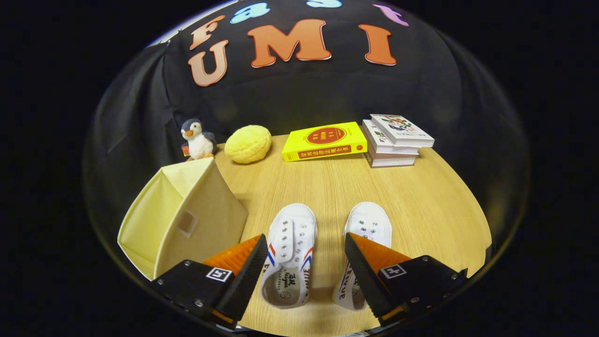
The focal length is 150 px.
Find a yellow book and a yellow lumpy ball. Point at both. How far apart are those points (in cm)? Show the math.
Yellow book: pixel (324, 141), depth ≈ 45.6 cm
Yellow lumpy ball: pixel (248, 143), depth ≈ 45.4 cm
Difference in the image plane ≈ 23.9 cm
Depth difference = 45.6 − 45.4 = 0.2 cm
Total distance = √(difference in the image plane² + depth difference²) = √(23.9² + 0.2²) = 23.9 cm
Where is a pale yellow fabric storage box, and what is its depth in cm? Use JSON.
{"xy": [187, 217], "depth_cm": 15.1}
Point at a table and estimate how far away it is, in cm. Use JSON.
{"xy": [421, 196], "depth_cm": 28.6}
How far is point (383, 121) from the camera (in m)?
0.470
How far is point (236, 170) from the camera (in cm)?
48.0
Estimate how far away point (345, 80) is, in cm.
53.7
